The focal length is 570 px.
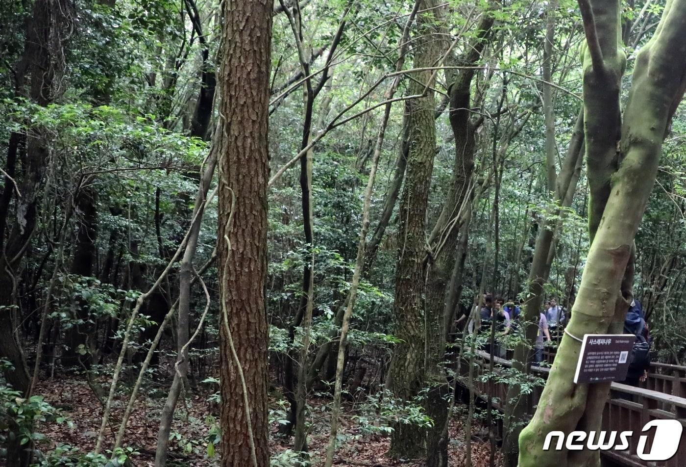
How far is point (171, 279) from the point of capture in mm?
11609

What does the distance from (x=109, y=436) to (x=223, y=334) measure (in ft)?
15.9

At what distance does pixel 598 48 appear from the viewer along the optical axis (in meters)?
3.38

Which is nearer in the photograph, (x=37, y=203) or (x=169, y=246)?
(x=37, y=203)

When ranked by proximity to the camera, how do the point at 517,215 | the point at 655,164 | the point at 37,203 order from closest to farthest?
1. the point at 655,164
2. the point at 37,203
3. the point at 517,215

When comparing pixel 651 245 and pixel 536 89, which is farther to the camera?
pixel 651 245

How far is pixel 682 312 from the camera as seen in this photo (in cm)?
1288

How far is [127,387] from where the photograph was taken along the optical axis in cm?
795

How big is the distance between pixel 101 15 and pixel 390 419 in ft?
22.9

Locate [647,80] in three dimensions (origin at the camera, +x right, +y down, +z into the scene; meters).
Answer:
(1.88, -0.94, 3.51)

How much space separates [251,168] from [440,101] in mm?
9226

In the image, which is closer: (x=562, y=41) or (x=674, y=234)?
(x=562, y=41)

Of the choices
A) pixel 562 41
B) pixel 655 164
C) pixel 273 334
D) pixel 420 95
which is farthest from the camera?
pixel 562 41

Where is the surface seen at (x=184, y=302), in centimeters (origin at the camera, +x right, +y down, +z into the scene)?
(-116, 51, 418)

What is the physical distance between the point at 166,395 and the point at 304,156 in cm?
600

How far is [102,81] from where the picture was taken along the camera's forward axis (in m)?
8.73

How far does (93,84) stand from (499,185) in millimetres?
6272

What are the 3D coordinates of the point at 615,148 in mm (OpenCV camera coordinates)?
(1712, -535, 3576)

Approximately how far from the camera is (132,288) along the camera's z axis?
1158 cm

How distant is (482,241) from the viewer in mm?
15688

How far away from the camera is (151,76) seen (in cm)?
1323

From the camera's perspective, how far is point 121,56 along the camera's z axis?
8.84 meters

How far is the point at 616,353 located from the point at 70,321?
19.0 ft
